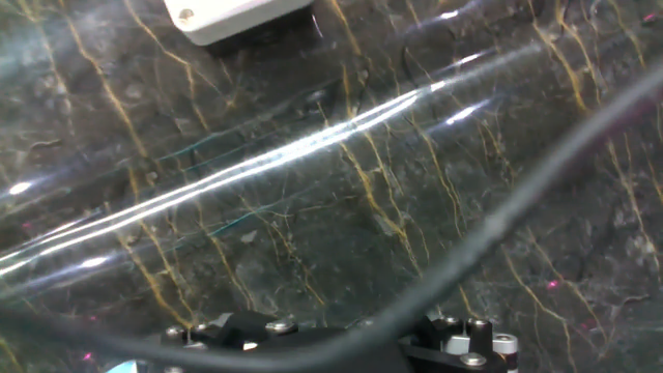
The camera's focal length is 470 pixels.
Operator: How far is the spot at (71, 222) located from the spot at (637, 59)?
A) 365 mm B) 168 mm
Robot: A) 365 mm
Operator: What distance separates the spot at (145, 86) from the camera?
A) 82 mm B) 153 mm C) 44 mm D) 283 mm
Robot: D) 283 mm
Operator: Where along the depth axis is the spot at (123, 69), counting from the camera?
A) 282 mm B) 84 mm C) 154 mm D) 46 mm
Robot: A) 282 mm
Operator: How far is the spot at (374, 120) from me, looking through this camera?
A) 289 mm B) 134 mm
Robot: A) 289 mm
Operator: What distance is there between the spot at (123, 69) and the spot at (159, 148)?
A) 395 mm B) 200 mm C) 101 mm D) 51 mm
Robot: D) 51 mm
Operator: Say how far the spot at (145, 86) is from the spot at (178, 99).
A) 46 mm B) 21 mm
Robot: B) 21 mm
